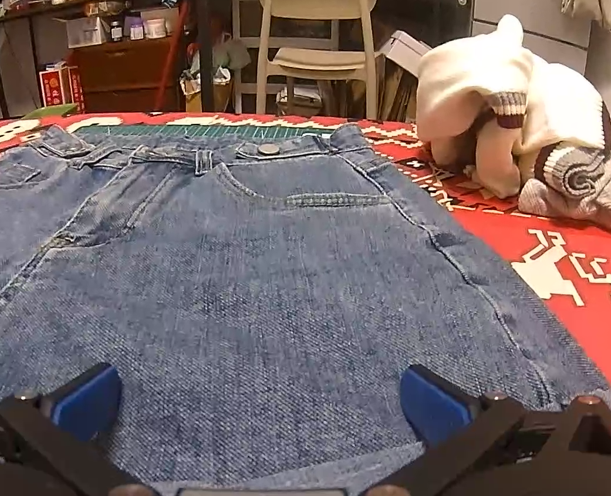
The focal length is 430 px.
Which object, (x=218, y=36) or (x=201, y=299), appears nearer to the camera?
(x=201, y=299)

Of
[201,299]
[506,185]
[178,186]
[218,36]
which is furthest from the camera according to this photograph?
[218,36]

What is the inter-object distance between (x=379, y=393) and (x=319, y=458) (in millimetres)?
35

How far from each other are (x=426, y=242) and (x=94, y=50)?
74.00 inches

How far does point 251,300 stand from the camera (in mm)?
188

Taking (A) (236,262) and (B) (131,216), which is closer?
(A) (236,262)

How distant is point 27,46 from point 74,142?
2285 mm

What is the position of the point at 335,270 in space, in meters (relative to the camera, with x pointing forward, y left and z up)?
(0.208, -0.014, -0.011)

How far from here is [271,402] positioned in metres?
0.143

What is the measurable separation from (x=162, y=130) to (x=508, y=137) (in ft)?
1.094

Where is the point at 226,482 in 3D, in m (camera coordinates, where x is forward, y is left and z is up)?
(0.116, 0.022, -0.070)

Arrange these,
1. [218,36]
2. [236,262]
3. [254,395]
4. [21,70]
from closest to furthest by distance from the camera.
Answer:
1. [254,395]
2. [236,262]
3. [218,36]
4. [21,70]

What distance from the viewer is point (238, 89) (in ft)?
6.013

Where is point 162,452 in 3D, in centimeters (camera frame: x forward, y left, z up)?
(12.3, 4.4, -6.5)

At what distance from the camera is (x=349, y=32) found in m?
1.714

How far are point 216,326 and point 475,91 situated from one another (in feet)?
0.776

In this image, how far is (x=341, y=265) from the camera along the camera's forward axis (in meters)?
0.212

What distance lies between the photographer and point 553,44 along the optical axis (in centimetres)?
130.9

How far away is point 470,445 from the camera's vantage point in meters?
0.072

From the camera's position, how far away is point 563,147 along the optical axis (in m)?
0.279

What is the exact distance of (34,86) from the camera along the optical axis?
200.1cm

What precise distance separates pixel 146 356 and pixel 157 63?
174.4 centimetres

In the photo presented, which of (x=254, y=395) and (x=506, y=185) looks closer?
(x=254, y=395)
